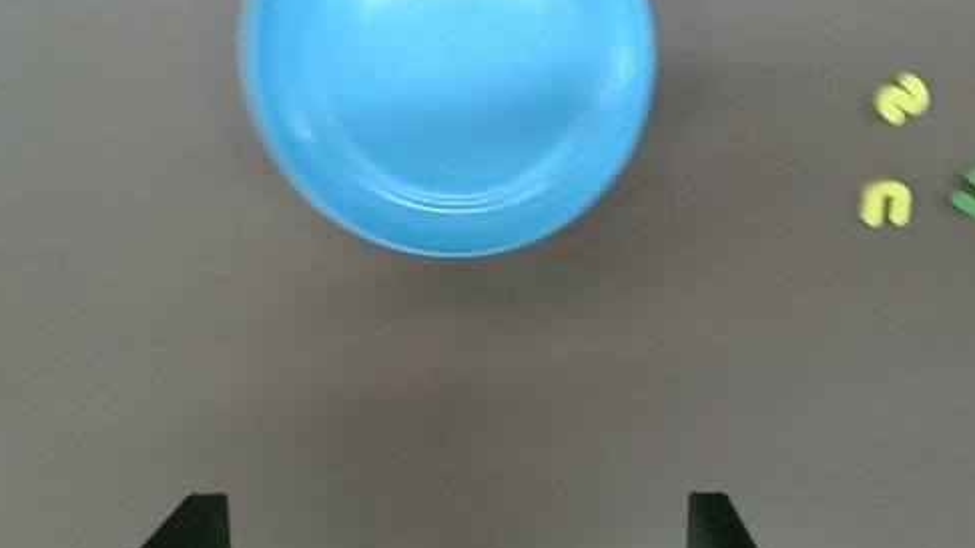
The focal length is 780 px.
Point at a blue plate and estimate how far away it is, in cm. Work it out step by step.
Pixel: (448, 41)
Edges: (241, 51), (653, 51)
Size in pixels = 653 - 241 = 412 px
Physical size ≈ 19.8 cm
Distance = focal length * physical size / size in pixels = 780 * 19.8 / 412 = 37.5 cm
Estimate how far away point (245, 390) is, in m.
0.456
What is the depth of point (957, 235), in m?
0.430
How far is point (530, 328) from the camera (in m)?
0.445
